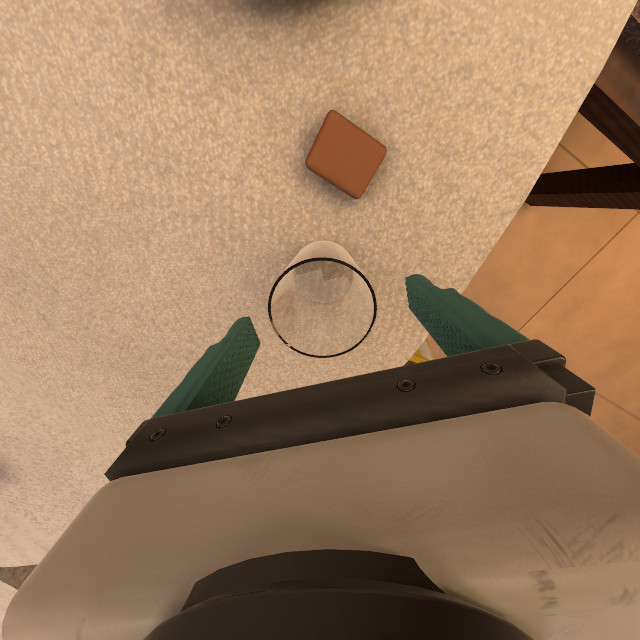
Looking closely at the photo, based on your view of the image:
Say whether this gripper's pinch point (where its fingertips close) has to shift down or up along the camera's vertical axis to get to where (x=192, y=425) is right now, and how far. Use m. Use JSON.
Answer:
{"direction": "down", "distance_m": 0.036}

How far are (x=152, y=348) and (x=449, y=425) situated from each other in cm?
31.1

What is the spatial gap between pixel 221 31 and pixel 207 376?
228mm

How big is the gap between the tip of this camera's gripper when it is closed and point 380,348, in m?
0.115

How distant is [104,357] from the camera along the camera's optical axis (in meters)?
0.290

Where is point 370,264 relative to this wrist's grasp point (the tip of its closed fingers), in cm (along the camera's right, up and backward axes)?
(4.1, 4.6, -5.5)

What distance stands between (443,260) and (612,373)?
1594mm

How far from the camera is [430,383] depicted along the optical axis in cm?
6.5

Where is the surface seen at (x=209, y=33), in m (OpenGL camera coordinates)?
(-0.075, 0.194, -0.177)

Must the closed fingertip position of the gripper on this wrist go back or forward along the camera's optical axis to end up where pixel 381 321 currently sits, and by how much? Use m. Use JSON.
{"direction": "forward", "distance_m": 0.079}

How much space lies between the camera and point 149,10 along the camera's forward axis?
0.566 ft

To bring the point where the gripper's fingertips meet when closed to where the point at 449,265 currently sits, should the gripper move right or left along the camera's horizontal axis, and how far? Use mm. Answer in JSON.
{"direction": "right", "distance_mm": 113}

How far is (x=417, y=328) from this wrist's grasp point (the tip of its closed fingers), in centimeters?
12.5

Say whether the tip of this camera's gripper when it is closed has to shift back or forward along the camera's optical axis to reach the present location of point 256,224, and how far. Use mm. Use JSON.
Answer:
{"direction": "forward", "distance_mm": 42}

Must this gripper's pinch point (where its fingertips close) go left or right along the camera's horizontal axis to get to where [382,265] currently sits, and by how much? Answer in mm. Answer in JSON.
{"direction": "right", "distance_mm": 52}

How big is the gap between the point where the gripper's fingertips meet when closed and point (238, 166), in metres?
0.140

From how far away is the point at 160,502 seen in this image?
5.4 centimetres

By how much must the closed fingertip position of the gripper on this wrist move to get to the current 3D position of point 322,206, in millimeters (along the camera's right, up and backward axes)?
(-4, 91, -35)

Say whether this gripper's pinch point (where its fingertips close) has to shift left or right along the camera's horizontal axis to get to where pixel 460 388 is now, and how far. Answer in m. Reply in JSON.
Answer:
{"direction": "right", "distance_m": 0.027}

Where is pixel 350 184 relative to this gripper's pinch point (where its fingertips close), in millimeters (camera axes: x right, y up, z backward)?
(17, 97, -12)
